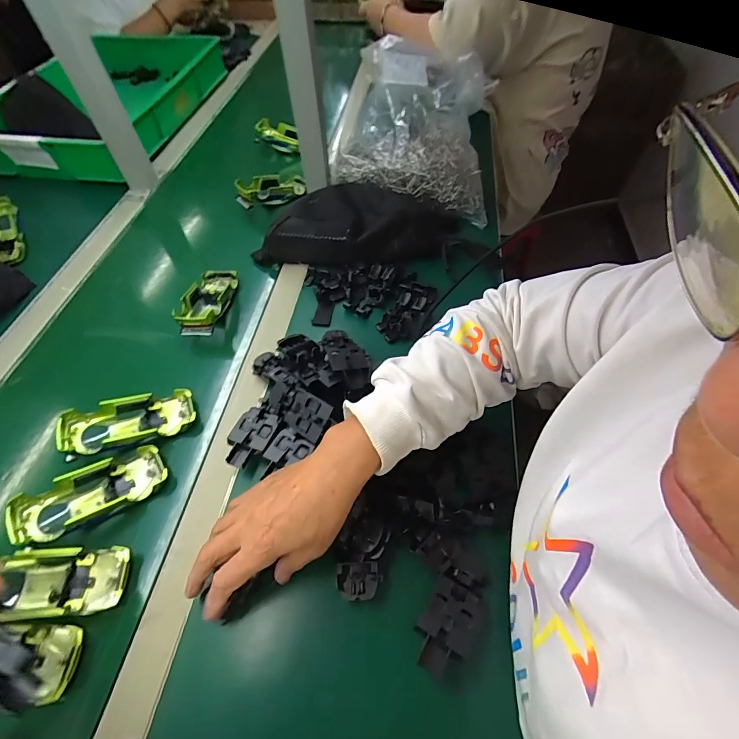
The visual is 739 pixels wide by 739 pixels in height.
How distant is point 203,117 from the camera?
1.030m

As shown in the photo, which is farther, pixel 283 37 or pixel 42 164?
pixel 42 164

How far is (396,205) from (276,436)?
419 millimetres

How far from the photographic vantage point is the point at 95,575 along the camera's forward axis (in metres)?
0.370

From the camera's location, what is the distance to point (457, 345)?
0.335 m

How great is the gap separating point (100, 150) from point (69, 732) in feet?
2.711

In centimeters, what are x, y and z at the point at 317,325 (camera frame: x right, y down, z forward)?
(-7.2, -6.1, 53.7)

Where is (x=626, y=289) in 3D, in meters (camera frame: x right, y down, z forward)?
(0.176, -0.055, 0.264)

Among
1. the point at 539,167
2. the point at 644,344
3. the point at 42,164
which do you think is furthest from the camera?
the point at 539,167

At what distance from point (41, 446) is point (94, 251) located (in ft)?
1.160

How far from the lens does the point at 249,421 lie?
432mm

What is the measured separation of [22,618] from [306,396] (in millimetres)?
301

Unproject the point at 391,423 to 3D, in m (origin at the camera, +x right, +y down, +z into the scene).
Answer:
(0.018, 0.045, 0.319)

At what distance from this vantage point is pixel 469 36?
68.7cm

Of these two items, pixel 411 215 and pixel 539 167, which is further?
pixel 539 167

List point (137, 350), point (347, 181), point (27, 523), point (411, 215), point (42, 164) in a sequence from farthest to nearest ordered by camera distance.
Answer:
1. point (42, 164)
2. point (347, 181)
3. point (411, 215)
4. point (137, 350)
5. point (27, 523)

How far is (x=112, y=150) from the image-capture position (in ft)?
2.284

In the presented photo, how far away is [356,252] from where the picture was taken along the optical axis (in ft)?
1.931

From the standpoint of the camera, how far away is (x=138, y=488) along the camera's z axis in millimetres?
420

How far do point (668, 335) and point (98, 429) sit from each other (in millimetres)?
540

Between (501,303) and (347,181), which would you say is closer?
(501,303)

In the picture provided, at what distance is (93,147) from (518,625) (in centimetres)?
94.4

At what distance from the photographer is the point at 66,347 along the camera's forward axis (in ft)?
1.749
